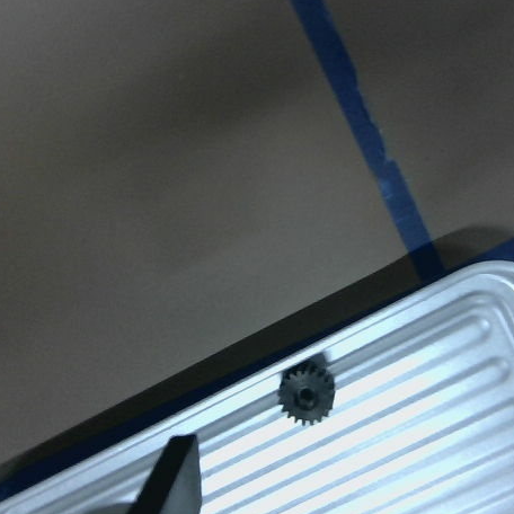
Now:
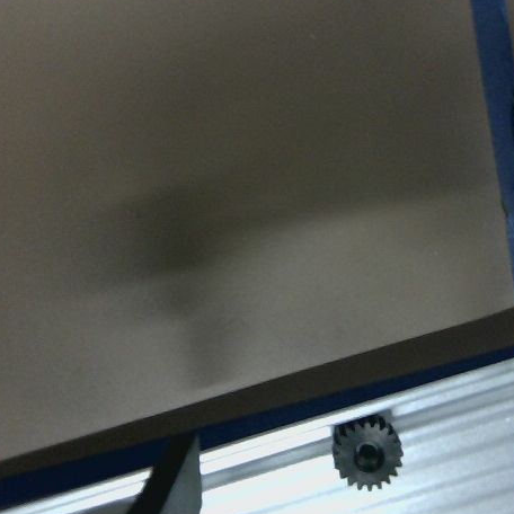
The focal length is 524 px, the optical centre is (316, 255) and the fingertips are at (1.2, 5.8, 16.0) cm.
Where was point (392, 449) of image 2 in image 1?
[325, 388]
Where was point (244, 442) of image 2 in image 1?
[203, 402]
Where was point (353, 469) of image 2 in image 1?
[296, 409]
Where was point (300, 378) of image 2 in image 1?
[239, 346]
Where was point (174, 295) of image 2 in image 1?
[141, 296]
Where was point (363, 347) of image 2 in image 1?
[287, 312]
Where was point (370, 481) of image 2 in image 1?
[311, 417]
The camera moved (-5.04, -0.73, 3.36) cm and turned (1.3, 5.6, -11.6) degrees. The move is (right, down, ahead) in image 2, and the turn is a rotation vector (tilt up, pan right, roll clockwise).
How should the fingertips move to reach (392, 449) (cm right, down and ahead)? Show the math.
Match in image 1: (325, 388)
Lens distortion: small
Corrected for the turn = (325, 388) rotated by (-1.3, -5.6, 11.6) degrees = (245, 395)
Shift in x = 245 - 392 = -147 px
Pixels from centre = 245 - 316 = -71 px
Depth = (focal length · move right - pixels from centre · move ahead) / shift = (524 · (-5.04) - (-71) · 3.36) / (-147) = (-2640.96 - (-238.56)) / (-147) = -2402.4 / (-147) = 16.3 cm
Right of the camera = (x - centre x) · depth / focal length = (392 - 316) · 16.3 / 524 = 2.4 cm
Down from the camera = (y - centre y) · depth / focal length = (449 - 255) · 16.3 / 524 = 6.0 cm
From the fingertips = (right, down, depth) - fingertips = (2.4, 6.0, 16.3) - (1.2, 5.8, 16.0) = (1.2, 0.2, 0.3) cm
Between the fingers? yes
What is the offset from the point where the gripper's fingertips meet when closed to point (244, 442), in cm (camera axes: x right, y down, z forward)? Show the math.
Match in image 1: (203, 402)
Lens distortion: small
Corrected for the turn = (203, 402) rotated by (-1.3, -5.6, 11.6) degrees = (118, 387)
Shift in x = 118 - 244 = -126 px
Pixels from centre = 118 - 316 = -198 px
Depth = (focal length · move right - pixels from centre · move ahead) / shift = (524 · (-5.04) - (-198) · 3.36) / (-126) = (-2640.96 - (-665.28)) / (-126) = -1975.68 / (-126) = 15.7 cm
Right of the camera = (x - centre x) · depth / focal length = (244 - 316) · 15.7 / 524 = -2.2 cm
Down from the camera = (y - centre y) · depth / focal length = (442 - 255) · 15.7 / 524 = 5.6 cm
From the fingertips = (right, down, depth) - fingertips = (-2.2, 5.6, 15.7) - (1.2, 5.8, 16.0) = (-3.4, -0.2, -0.3) cm
Between the fingers? maybe
